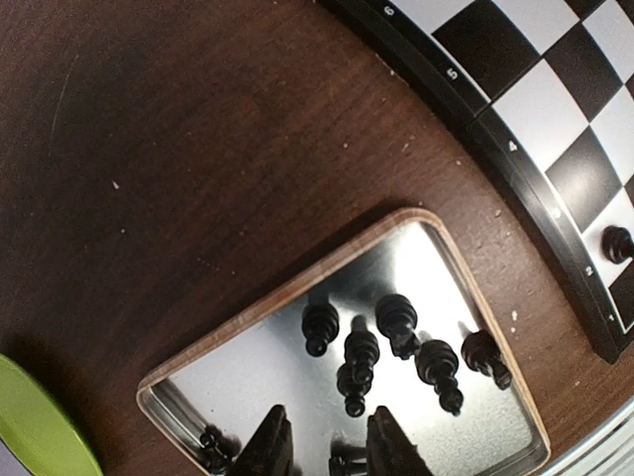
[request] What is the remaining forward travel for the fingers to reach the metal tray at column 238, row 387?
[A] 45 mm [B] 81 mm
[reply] A
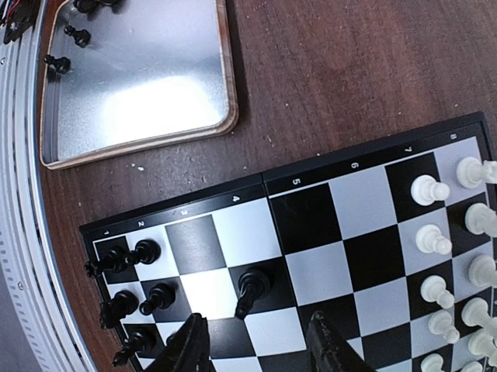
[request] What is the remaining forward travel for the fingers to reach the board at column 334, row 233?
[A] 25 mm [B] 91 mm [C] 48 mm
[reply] C
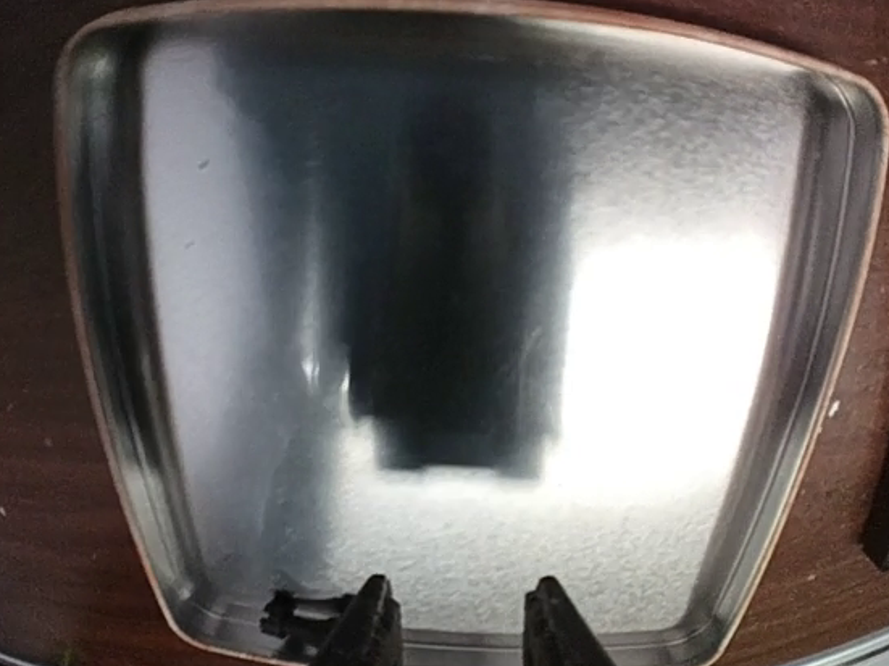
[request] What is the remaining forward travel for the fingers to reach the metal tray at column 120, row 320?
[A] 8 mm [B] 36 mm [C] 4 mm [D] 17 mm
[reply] B
